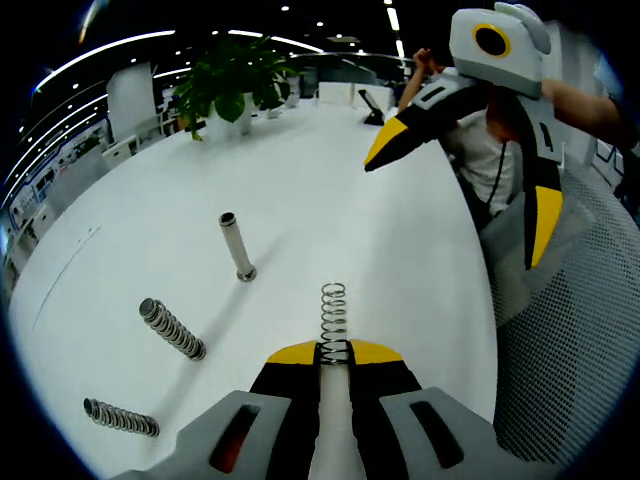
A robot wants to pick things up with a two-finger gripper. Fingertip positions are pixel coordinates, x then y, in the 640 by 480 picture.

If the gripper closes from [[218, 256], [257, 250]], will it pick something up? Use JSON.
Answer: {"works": true}

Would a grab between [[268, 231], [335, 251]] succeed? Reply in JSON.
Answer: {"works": false, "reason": "misses"}

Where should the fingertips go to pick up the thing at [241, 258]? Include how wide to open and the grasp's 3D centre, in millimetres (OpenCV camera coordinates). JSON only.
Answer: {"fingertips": [[211, 259], [264, 242]], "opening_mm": 43, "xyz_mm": [-68, 6, 148]}

